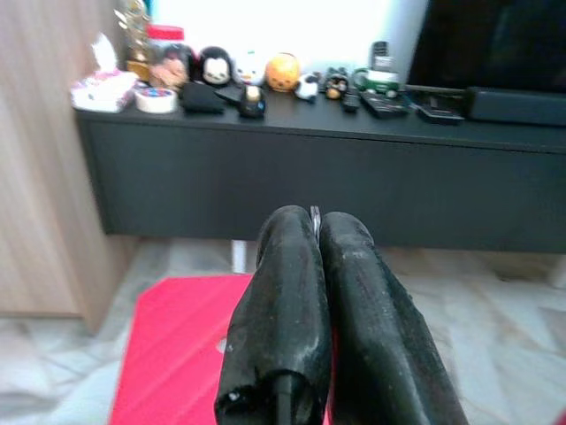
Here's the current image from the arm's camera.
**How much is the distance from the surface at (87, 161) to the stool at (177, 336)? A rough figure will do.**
About 56 centimeters.

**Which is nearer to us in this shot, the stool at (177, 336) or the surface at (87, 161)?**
The stool at (177, 336).

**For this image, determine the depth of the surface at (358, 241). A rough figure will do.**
About 7 centimeters.

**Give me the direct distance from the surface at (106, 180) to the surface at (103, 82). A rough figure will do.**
About 23 centimeters.

